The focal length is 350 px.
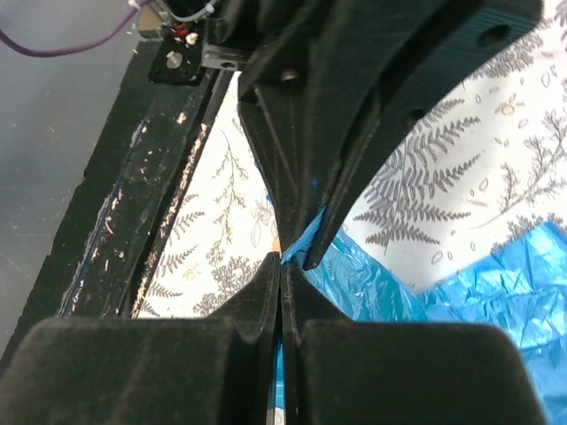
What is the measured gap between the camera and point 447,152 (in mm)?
251

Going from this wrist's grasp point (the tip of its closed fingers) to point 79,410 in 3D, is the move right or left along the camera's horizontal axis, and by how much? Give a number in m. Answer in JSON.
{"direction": "left", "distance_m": 0.016}

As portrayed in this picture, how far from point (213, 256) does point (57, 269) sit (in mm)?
187

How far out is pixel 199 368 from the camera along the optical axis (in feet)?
0.103

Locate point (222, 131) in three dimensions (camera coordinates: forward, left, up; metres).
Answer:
(0.330, 0.058, 0.081)

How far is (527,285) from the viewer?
0.686 feet

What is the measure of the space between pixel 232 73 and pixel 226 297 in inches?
8.68

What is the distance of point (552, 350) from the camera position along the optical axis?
194mm

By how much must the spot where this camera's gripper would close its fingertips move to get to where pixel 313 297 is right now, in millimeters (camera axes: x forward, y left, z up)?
(-53, -10, -3)

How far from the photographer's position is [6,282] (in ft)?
1.243

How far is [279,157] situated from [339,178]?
3.7 centimetres

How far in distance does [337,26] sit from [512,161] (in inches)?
8.32

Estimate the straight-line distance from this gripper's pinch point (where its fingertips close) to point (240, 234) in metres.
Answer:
0.147

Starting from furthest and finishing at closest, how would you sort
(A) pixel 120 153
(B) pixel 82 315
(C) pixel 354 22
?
(A) pixel 120 153, (B) pixel 82 315, (C) pixel 354 22

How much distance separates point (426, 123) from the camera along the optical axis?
0.262m

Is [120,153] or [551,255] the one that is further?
[120,153]

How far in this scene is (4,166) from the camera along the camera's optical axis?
0.445 m

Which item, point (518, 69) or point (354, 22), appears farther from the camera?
point (518, 69)

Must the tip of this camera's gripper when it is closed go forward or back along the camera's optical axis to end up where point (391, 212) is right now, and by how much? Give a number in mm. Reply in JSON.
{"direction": "forward", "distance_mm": 104}

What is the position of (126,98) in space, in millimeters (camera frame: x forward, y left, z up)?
(396, 181, 135)

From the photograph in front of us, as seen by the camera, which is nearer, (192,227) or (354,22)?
(354,22)

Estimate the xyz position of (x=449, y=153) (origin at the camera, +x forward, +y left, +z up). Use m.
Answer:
(0.250, -0.120, 0.045)

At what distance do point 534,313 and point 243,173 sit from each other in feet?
0.763

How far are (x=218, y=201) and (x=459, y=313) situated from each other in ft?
0.675

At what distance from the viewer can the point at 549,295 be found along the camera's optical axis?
0.666 feet

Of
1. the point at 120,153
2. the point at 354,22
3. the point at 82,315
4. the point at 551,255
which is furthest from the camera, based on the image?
the point at 120,153

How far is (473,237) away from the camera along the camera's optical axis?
0.752 ft
